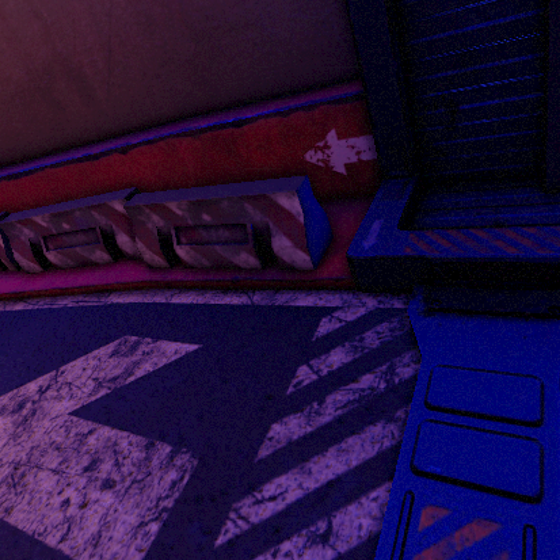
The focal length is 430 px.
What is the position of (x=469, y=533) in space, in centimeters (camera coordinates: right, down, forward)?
(102, 135, 236)

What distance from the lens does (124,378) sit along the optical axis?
14.5 feet

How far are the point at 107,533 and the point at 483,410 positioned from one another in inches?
107

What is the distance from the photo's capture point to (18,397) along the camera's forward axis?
4740mm

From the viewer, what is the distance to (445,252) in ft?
11.9

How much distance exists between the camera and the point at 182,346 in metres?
4.52

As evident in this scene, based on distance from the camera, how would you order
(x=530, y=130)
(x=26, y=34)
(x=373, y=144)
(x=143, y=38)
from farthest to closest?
(x=26, y=34) → (x=143, y=38) → (x=373, y=144) → (x=530, y=130)

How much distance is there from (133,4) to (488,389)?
603 centimetres

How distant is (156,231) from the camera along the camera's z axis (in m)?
5.38

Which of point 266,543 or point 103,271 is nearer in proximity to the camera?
point 266,543

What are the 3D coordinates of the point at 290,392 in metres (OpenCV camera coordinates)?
(0.09, 0.92, 3.59)

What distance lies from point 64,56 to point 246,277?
14.7ft

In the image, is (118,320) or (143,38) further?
(143,38)

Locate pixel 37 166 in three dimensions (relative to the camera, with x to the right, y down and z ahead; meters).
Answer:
(-4.00, -1.89, 7.15)

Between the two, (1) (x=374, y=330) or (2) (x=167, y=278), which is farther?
(2) (x=167, y=278)

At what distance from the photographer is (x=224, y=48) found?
5.47 m

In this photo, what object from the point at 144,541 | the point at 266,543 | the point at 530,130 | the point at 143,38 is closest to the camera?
the point at 266,543

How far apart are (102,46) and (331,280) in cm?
476

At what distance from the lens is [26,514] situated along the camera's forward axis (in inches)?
138

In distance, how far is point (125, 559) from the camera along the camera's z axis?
2961mm

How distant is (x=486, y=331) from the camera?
3.29 metres

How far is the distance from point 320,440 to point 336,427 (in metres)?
0.15

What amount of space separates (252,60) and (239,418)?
14.3ft
